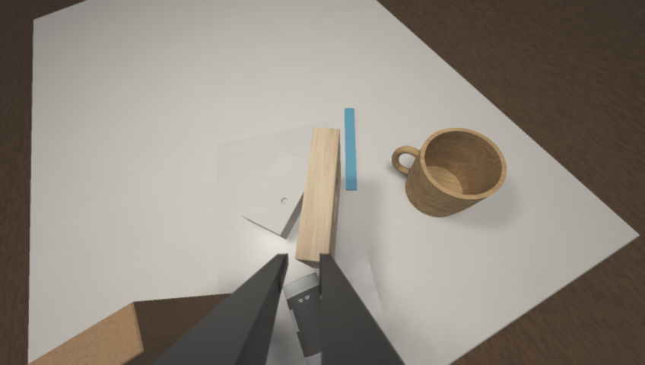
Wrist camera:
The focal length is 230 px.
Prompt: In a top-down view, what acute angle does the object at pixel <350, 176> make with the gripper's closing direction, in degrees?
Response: 89

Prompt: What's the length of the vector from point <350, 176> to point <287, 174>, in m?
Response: 0.096

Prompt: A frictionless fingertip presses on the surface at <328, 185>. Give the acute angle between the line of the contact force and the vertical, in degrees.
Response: 0

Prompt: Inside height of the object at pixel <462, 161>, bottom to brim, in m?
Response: 0.086

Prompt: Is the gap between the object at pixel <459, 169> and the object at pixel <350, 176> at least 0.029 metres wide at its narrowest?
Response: Yes

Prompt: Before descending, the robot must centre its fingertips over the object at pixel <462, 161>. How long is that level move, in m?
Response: 0.199

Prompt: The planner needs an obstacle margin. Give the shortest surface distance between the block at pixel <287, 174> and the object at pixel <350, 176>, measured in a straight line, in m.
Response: 0.040

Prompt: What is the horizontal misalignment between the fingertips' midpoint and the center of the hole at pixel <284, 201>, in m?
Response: 0.107

